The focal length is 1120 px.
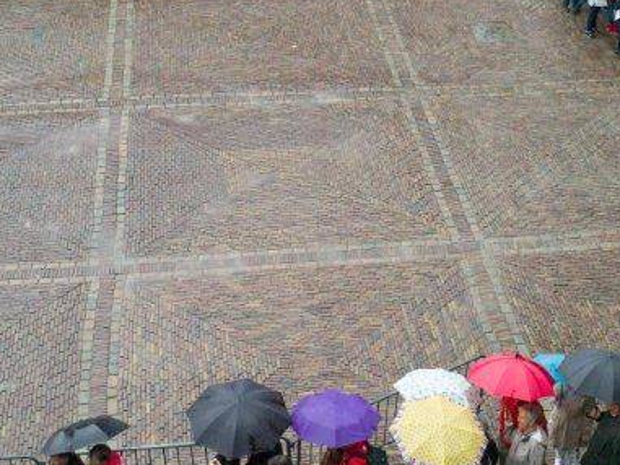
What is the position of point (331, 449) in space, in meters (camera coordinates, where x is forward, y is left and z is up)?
(9.35, -0.18, -1.82)

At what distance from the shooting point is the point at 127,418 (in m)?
11.5

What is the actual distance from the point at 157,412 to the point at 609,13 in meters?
11.3

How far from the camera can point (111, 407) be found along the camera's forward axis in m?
11.7

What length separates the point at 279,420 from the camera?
29.9 feet

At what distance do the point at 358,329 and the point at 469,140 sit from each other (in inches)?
177

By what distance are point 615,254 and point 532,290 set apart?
4.35 ft

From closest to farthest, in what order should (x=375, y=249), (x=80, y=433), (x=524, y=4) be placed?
(x=80, y=433), (x=375, y=249), (x=524, y=4)

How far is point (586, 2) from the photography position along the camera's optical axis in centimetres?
1905

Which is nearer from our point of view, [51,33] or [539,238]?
[539,238]

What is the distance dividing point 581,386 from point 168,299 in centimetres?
559

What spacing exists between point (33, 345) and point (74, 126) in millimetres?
4879

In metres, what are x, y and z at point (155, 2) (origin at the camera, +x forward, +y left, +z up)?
(20.00, 2.73, 4.09)

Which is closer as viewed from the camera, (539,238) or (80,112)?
(539,238)

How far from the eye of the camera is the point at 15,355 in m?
12.4

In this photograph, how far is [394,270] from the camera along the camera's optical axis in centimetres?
1349

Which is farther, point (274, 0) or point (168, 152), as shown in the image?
point (274, 0)

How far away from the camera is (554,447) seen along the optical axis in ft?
32.9

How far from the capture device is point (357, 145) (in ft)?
52.2

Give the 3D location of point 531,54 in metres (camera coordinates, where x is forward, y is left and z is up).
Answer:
(18.12, -3.63, 2.92)

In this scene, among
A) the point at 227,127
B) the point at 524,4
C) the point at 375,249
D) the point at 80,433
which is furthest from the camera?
the point at 524,4

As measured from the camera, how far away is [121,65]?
1803 centimetres

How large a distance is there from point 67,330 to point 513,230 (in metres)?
5.61
